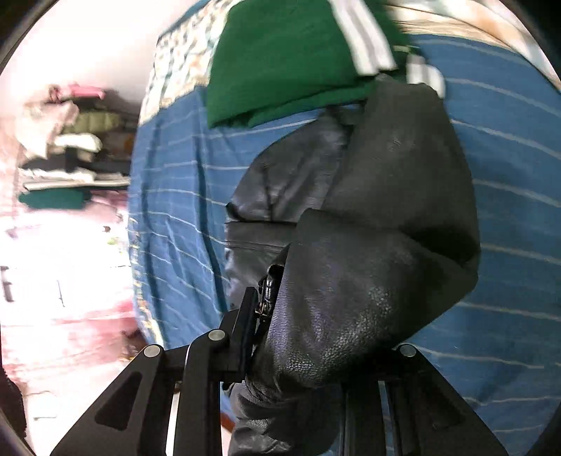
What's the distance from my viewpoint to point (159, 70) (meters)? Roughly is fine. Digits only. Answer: 0.54
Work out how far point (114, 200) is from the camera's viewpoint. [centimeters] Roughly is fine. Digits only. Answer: 136
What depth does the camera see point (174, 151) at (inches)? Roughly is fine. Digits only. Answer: 21
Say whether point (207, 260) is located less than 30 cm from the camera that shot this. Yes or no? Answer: No
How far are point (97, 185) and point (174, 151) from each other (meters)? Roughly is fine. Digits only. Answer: 1.22
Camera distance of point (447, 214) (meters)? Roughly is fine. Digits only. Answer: 0.09
